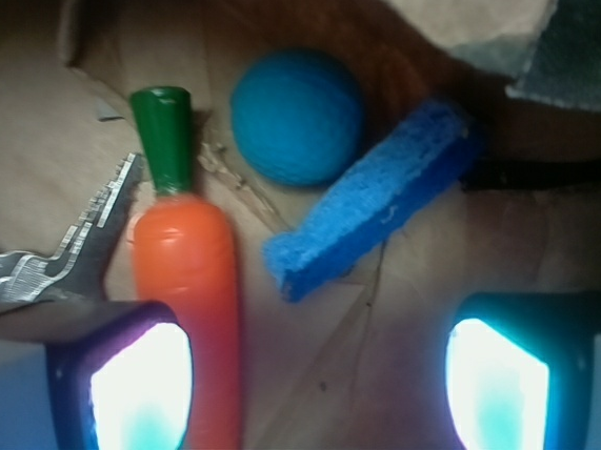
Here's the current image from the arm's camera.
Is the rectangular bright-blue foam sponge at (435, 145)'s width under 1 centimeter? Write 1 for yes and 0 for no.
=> 0
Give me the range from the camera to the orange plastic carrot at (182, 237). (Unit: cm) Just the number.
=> 9.7
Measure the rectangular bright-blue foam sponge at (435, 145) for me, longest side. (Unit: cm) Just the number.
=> 7.0
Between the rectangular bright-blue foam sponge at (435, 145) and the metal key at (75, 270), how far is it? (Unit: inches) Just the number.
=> 4.7
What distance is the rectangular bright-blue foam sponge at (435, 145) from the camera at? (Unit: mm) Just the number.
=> 92
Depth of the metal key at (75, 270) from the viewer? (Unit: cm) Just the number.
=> 11.2
